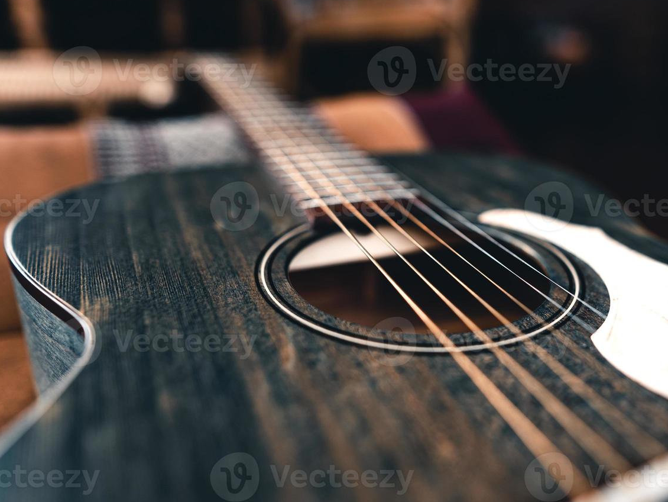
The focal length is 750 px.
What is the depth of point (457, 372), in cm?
21.1
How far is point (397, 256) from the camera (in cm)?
29.8
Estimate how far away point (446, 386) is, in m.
0.21
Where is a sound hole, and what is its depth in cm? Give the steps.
Position in the image: (460, 280)
Opposite edges: (288, 275), (549, 285)
Size in pixels = √((549 - 288)² + (285 - 275)²) = 261 px
Real size ≈ 10.0 cm
Distance = focal length · real size / size in pixels = 750 · 10.0 / 261 = 28.7 cm
